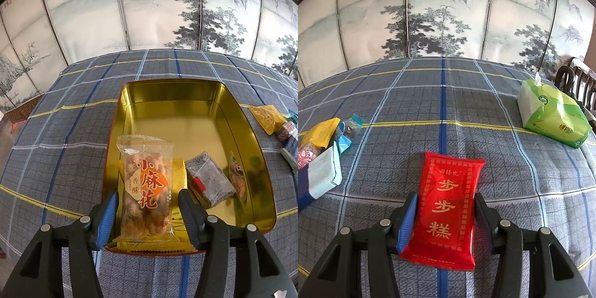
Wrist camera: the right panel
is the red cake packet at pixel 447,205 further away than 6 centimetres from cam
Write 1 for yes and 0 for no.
1

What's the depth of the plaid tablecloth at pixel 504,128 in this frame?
Depth: 18.8 centimetres.

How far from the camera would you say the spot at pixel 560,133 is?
Approximately 16.9 centimetres.

